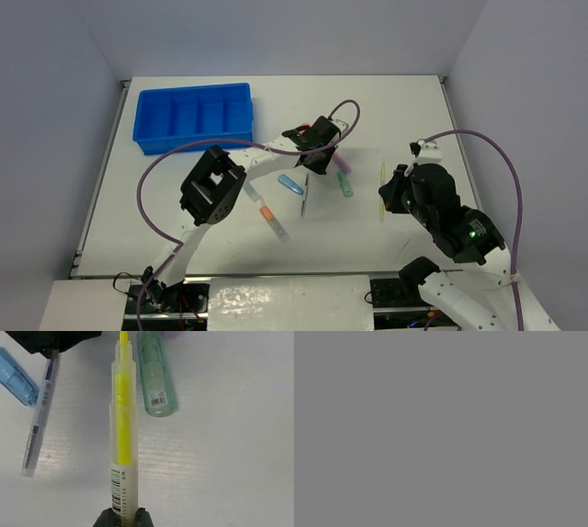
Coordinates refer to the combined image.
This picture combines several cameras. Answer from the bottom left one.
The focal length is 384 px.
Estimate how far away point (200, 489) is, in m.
0.345
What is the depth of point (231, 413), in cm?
34.1
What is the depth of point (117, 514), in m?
0.138
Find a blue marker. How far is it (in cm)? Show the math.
Position in the image: (8, 374)
Opposite edges: (2, 384), (20, 366)
Size in pixels = sqrt((20 - 2)^2 + (384 - 366)^2) = 25 px
True size: about 2.7 cm
Depth = focal length * true size / size in pixels = 384 * 2.7 / 25 = 41.5 cm
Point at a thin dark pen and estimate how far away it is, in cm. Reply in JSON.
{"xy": [40, 415], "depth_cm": 39.0}
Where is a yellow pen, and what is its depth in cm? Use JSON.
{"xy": [124, 426], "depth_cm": 13.2}
